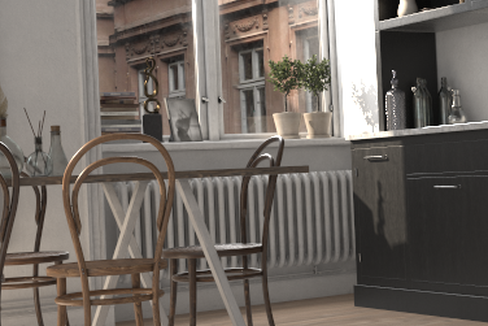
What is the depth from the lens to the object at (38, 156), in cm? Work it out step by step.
Edge pixels: (44, 113), (46, 176)
True size across the view ≈ 25.2 cm
Apparent size = sqrt((46 - 44)^2 + (176 - 113)^2) = 63 px
Focal length ≈ 1150 px
Depth = focal length * true size / apparent size = 1150 * 25.2 / 63 = 460.0 cm
